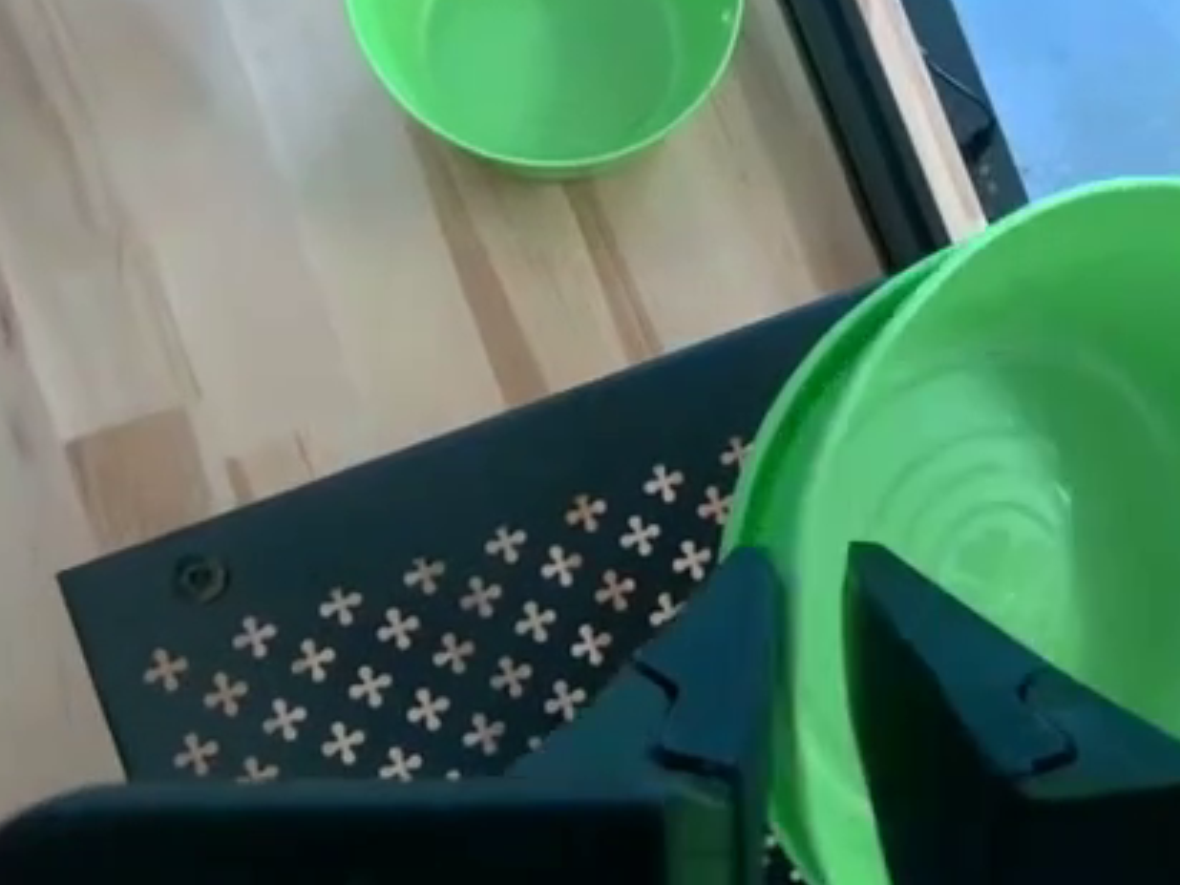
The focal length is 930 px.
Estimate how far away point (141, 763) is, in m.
0.166
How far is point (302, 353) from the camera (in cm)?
30.7
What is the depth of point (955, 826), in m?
0.067
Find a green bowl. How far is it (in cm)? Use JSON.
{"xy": [548, 18], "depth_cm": 32.6}
